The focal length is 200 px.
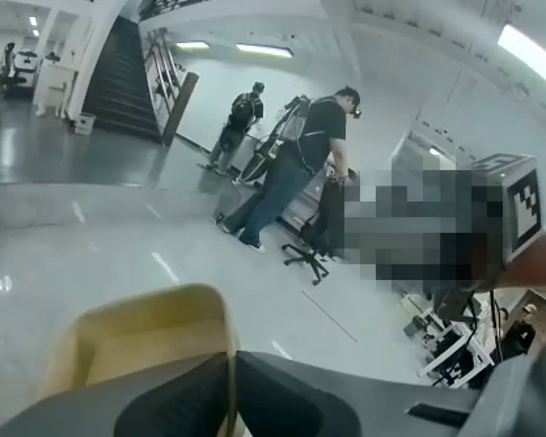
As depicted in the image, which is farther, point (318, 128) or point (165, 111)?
point (165, 111)

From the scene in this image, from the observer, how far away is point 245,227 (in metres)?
2.04

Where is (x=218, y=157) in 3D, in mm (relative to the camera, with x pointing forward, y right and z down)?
(3154, -872, -1022)

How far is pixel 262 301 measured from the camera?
1376 millimetres

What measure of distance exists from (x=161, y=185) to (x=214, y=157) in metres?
1.83

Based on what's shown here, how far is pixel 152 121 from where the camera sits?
303.3cm

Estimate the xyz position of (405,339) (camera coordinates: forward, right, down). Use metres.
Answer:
(2.186, 1.863, 1.526)

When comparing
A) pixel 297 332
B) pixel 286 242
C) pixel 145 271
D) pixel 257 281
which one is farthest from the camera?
pixel 286 242

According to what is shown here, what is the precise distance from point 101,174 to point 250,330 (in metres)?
1.51

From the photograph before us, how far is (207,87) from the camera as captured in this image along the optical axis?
4.17 m

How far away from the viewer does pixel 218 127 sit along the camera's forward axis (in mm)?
4115

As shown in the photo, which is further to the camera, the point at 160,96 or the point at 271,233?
the point at 160,96

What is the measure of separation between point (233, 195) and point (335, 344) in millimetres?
1865

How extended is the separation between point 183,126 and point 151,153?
2.90 meters

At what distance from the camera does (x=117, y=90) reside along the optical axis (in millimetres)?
2497

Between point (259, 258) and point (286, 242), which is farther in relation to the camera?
point (286, 242)

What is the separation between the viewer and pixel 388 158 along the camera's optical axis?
2.88m

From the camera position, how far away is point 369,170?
9.784 ft

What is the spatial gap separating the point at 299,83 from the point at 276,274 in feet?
10.99

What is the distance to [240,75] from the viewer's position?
3823 millimetres

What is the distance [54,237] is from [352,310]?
273.9 centimetres

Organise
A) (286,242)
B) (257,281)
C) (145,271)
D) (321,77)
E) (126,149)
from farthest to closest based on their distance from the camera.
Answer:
(321,77)
(286,242)
(126,149)
(257,281)
(145,271)

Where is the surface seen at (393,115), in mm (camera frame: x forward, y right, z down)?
(2784, 1850, -1588)
